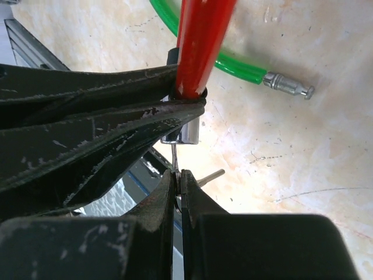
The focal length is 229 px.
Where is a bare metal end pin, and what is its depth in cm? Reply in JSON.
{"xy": [288, 86], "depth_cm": 14.9}
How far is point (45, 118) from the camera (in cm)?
7.7
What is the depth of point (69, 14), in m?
0.33
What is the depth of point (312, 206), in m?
0.18
